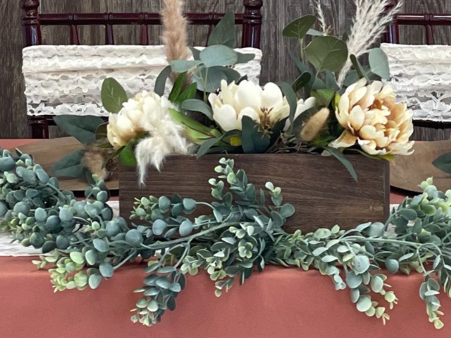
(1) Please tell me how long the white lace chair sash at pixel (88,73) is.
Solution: 1.5 ft.
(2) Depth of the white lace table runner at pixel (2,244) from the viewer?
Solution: 5.4 ft.
